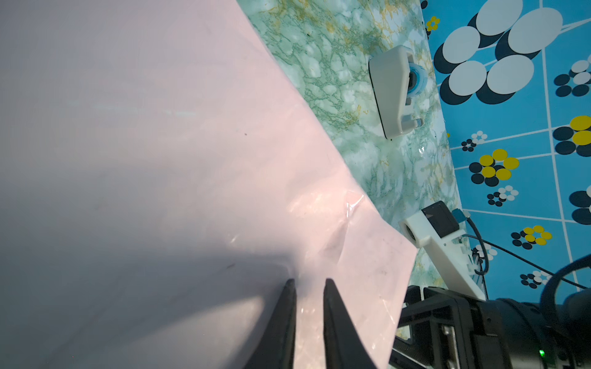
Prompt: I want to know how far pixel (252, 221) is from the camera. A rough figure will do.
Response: 84 millimetres

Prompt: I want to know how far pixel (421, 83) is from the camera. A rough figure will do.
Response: 281 millimetres

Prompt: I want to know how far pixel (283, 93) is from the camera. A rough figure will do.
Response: 100 millimetres

